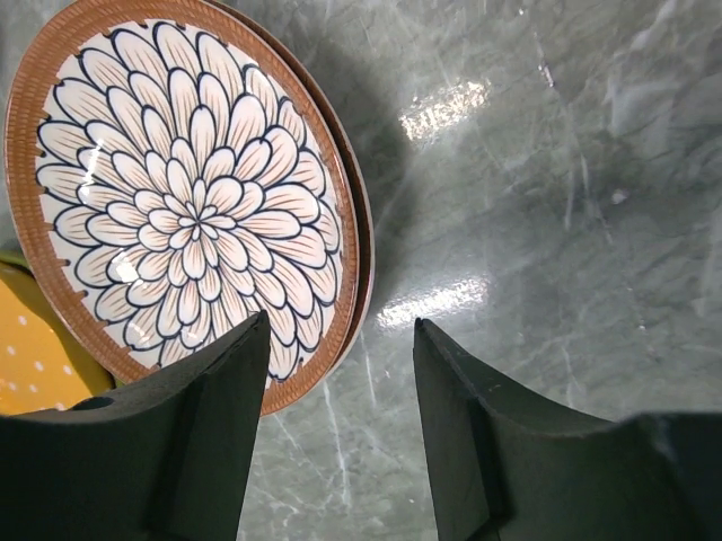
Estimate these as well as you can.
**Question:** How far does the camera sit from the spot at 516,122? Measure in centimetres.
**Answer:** About 18.1 cm.

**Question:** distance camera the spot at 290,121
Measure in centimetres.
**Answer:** About 18.5 cm.

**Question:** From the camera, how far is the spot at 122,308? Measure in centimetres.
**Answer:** About 26.5 cm.

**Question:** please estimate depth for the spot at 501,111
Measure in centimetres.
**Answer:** About 18.2 cm.

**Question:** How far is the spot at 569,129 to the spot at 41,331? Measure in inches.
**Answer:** About 13.7 in.

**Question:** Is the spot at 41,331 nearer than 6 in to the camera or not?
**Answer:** No.

